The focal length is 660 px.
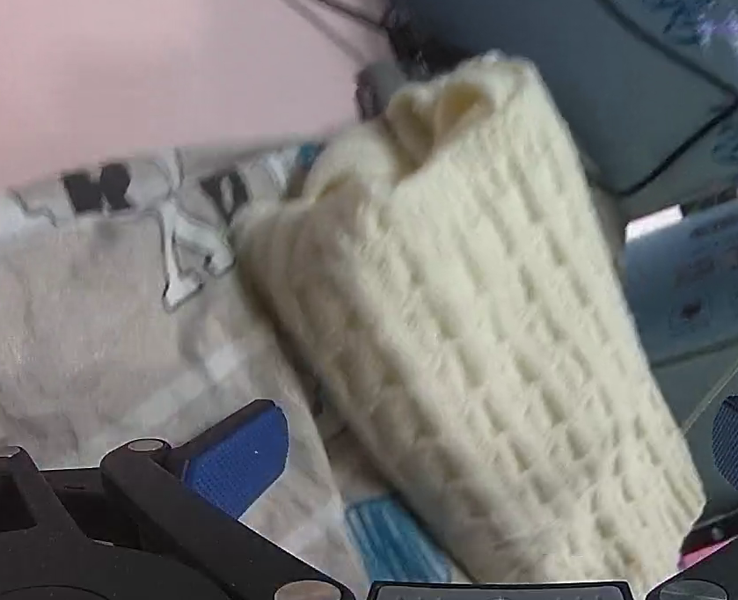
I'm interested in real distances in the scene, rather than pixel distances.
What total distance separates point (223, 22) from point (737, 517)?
1.324 ft

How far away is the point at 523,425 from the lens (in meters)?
0.19

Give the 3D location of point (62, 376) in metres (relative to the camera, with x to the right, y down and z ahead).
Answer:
(-0.063, 0.016, 0.122)

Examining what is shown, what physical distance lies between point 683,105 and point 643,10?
0.05 m

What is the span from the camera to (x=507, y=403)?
0.611ft

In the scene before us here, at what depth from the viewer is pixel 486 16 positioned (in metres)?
0.32

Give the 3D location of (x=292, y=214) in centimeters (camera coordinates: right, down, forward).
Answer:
(-2.0, -2.1, 16.5)

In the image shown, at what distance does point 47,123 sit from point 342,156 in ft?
0.32

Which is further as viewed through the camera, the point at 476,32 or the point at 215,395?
the point at 476,32

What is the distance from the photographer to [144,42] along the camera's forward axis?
177 mm

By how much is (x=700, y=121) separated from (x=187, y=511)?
0.985ft

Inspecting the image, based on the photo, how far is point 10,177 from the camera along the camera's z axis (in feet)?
0.43

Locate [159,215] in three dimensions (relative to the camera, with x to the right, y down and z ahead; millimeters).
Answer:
(-51, -19, 152)

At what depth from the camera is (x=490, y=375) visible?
7.16 inches

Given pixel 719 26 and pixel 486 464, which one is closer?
pixel 486 464

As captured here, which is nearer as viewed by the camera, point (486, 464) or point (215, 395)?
point (215, 395)

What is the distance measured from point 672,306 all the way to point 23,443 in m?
0.36

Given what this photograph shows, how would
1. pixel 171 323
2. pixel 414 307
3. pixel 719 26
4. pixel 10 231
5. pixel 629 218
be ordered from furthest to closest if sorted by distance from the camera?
pixel 629 218, pixel 719 26, pixel 414 307, pixel 171 323, pixel 10 231

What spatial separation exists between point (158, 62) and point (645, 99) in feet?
0.77

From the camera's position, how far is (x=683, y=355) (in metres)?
0.33

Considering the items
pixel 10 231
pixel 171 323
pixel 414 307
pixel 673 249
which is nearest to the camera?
pixel 10 231

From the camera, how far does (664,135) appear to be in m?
0.30

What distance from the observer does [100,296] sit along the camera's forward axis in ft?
0.44
